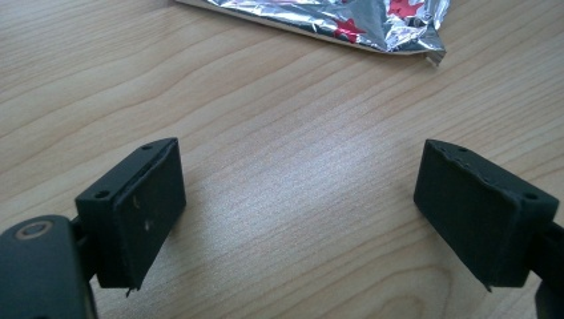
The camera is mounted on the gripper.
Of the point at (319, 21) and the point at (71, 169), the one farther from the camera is the point at (319, 21).
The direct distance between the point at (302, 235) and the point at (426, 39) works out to 10 centimetres.
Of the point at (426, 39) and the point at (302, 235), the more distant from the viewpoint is the point at (426, 39).
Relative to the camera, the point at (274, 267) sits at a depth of 10 centimetres.
